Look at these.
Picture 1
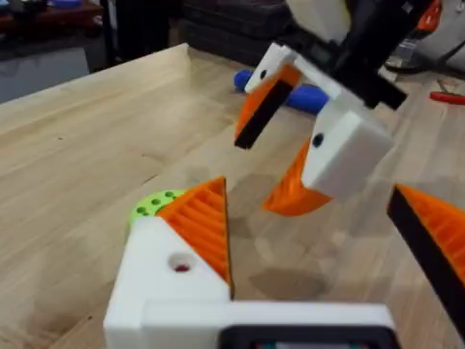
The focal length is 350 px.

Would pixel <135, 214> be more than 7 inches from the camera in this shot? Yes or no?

yes

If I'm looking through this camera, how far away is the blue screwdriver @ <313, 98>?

Roughly 23.9 inches.

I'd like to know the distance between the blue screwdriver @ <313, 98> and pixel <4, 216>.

19.0 inches

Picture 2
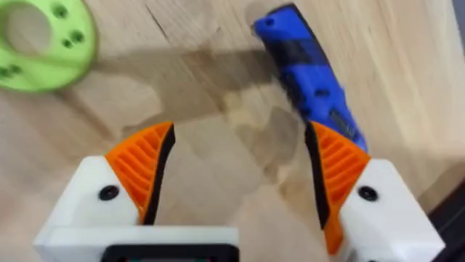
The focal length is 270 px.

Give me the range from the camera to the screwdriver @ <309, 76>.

8.7 inches or so.

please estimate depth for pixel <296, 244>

I'd estimate 13.0 inches.

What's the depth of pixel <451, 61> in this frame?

Roughly 14.1 inches from the viewpoint.

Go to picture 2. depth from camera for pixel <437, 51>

Looks like 13.7 inches.

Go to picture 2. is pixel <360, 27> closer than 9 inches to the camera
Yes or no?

no

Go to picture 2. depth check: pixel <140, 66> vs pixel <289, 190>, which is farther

Farther: pixel <289, 190>

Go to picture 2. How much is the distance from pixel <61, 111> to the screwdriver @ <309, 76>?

The distance is about 8.4 inches.

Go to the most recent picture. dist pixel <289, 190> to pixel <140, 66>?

I'd say 8.4 inches.

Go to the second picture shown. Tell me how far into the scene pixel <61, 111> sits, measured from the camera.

The camera is 9.0 inches from pixel <61, 111>.

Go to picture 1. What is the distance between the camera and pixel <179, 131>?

Its depth is about 21.6 inches.

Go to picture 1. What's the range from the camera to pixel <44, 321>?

Around 11.4 inches.

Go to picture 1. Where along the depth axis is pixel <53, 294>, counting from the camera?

Somewhere near 12.2 inches.

